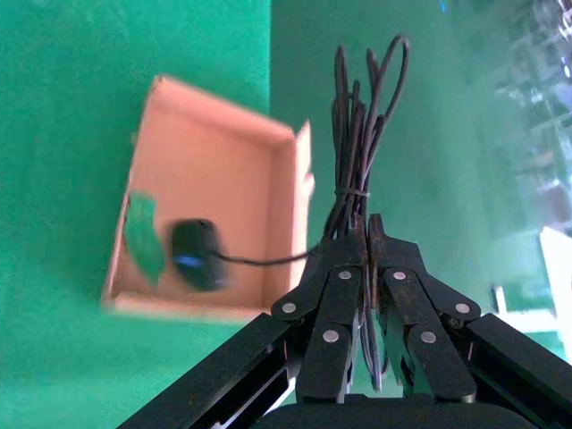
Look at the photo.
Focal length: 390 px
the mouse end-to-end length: 7 cm
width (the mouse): 5 cm
